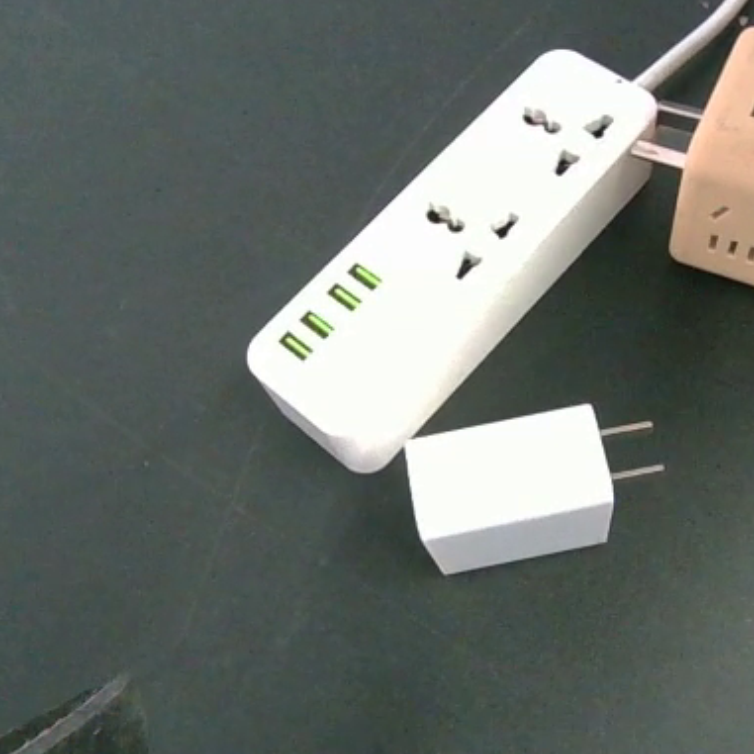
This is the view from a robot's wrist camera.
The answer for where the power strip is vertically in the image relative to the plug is up.
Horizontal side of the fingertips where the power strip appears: left
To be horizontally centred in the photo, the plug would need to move left.
